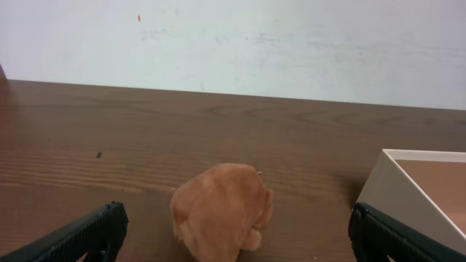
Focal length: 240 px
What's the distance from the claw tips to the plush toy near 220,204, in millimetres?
123 millimetres.
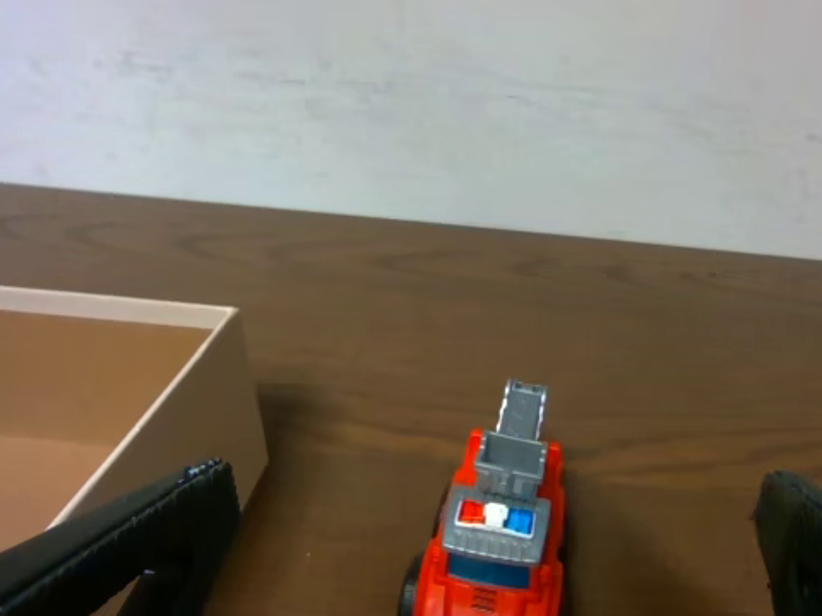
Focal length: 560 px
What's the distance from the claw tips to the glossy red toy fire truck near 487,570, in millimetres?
133 millimetres.
